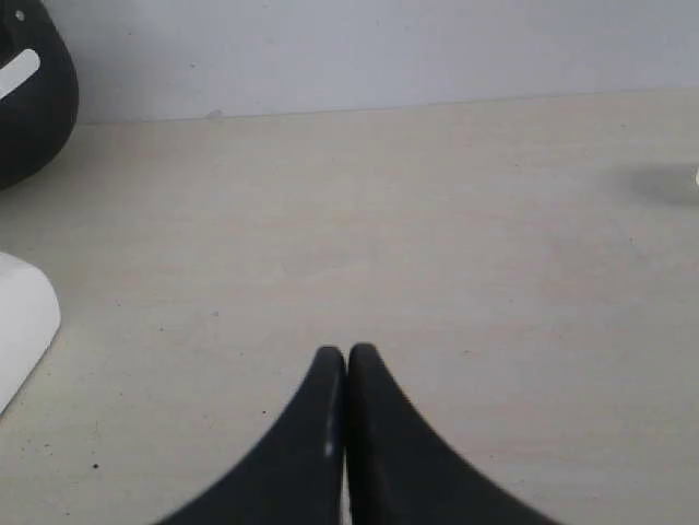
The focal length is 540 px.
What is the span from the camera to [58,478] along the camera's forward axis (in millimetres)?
305

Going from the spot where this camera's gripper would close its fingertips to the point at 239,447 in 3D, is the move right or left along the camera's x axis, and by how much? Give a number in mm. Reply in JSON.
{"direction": "left", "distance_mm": 61}

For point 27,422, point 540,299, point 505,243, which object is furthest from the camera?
point 505,243

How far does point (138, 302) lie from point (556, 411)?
30.8 centimetres

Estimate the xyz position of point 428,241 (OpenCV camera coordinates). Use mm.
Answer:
(68, 1, 454)

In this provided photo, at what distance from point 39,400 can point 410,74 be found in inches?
20.22

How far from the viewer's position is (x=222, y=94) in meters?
0.69

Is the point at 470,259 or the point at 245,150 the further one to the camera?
the point at 245,150

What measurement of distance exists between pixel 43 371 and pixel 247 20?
43.8cm

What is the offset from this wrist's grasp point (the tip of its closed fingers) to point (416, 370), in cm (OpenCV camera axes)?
(4.4, 5.1, 22.3)

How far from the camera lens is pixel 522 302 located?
1.267 feet

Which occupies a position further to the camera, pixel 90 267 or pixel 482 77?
pixel 482 77

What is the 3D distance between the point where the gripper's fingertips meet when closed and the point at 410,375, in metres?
0.23

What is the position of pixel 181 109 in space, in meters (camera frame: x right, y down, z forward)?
(-0.216, -0.169, 0.703)

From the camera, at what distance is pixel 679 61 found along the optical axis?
2.079ft

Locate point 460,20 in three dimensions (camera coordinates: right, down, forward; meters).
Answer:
(0.128, -0.250, 0.616)

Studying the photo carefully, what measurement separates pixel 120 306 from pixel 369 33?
413mm

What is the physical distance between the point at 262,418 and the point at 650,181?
409mm

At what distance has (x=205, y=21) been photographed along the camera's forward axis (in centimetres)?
63.1

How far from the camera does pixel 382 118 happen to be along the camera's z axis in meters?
0.67

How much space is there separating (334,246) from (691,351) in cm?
26.3

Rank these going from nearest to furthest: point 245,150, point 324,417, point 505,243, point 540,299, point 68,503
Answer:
point 324,417, point 68,503, point 540,299, point 505,243, point 245,150

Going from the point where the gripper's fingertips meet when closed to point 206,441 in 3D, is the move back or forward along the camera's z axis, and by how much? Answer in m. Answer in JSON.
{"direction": "forward", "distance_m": 0.196}

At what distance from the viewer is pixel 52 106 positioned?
47.9 centimetres

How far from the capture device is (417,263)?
431 mm

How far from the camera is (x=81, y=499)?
29.4 cm

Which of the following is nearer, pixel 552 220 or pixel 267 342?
pixel 267 342
